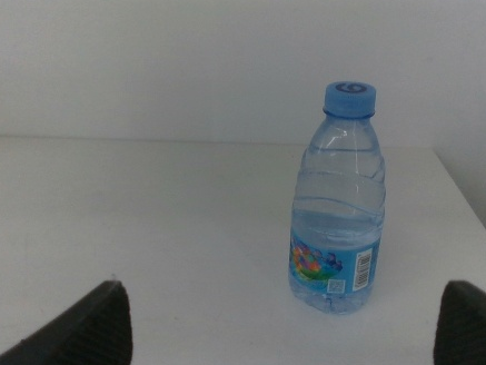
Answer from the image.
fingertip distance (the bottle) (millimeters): 218
